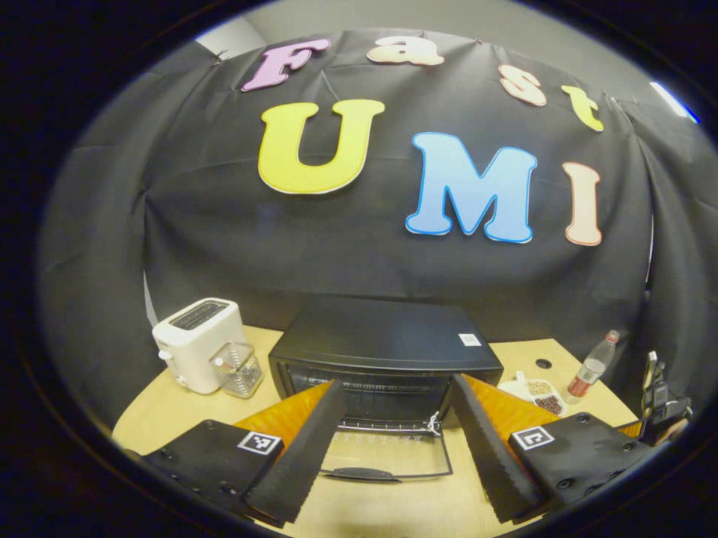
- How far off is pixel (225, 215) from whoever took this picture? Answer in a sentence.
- Its depth is about 60.8 cm.
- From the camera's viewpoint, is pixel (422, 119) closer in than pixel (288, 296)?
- yep
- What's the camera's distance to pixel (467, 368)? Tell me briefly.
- 27.8 cm.
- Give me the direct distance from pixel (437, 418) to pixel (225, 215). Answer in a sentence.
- I'd say 75.8 cm.
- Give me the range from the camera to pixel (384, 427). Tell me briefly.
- About 32.5 cm.
